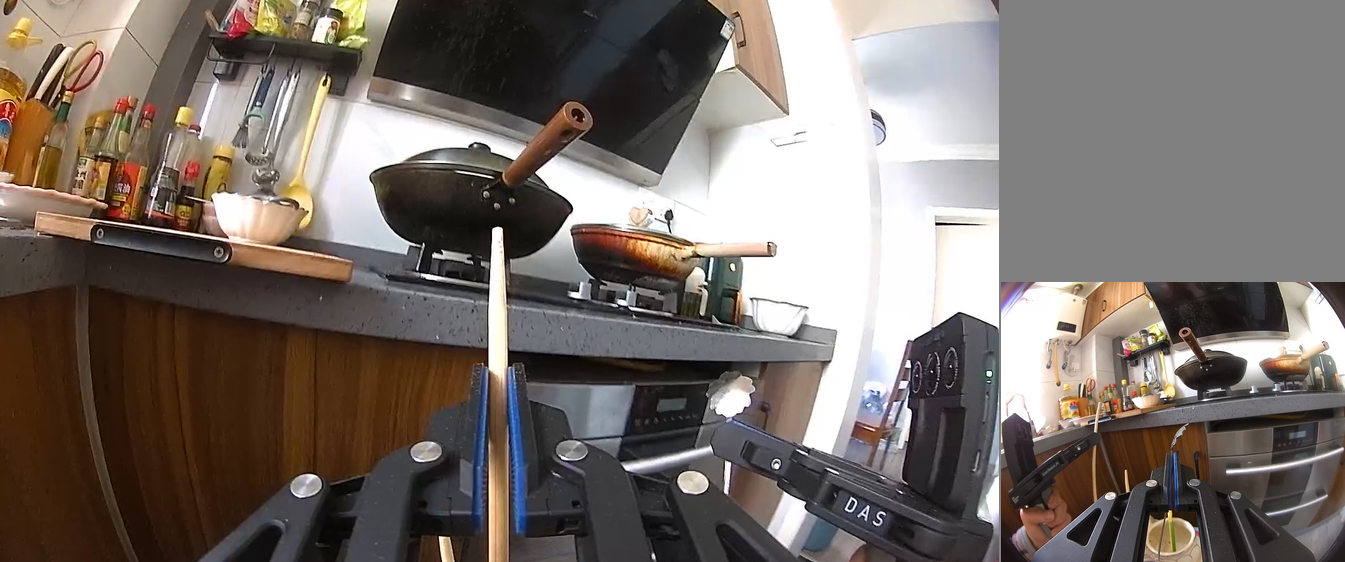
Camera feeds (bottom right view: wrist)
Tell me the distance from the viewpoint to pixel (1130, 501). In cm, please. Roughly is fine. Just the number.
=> 6
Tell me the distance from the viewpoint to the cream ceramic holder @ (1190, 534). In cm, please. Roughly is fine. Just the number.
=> 16
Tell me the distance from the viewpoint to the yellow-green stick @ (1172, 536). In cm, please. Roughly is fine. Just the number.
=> 16
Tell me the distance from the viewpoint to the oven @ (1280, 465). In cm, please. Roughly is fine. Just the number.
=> 26
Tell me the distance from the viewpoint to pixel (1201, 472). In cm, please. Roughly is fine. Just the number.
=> 40
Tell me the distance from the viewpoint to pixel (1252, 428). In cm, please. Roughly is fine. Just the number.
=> 32
